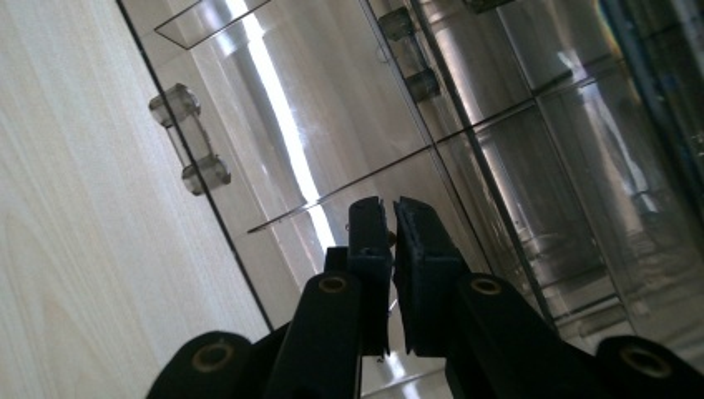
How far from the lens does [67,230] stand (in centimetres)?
16.4

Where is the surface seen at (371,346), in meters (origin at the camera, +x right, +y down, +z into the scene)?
(0.004, 0.031, 0.076)

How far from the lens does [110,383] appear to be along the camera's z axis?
165mm

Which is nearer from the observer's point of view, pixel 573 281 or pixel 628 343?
pixel 628 343

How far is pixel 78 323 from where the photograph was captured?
165 mm

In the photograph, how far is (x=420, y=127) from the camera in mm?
156

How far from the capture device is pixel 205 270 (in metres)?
0.163

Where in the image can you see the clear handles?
(190, 140)

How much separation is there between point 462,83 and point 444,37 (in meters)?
0.021

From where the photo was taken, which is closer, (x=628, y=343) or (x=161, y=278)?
(x=628, y=343)

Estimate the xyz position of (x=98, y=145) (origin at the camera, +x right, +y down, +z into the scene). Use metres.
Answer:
(-0.114, -0.024, 0.162)

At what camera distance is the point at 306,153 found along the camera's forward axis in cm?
15.9

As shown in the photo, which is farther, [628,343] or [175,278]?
[175,278]

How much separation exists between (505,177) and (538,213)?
0.021m

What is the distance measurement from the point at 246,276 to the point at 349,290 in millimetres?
107

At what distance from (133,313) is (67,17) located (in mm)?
136

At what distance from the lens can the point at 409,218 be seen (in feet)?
0.289

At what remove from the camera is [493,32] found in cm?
15.3
